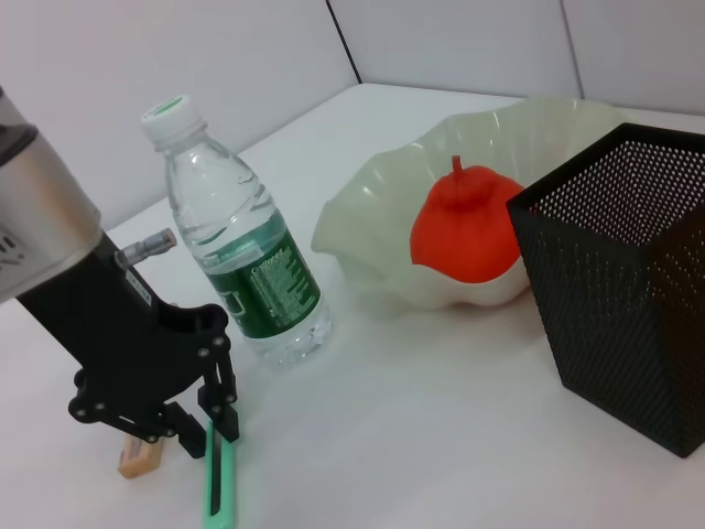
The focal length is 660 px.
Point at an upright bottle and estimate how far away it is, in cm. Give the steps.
Location: (238, 259)
Endpoints: (160, 105), (308, 356)
Apparent size = √((308 - 160)² + (356 - 105)²) = 291 px
True size ≈ 17.9 cm
Distance from the camera = focal length · true size / apparent size = 660 · 17.9 / 291 = 40.6 cm
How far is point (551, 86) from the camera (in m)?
0.612
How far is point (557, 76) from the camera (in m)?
0.597
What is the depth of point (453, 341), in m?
0.396
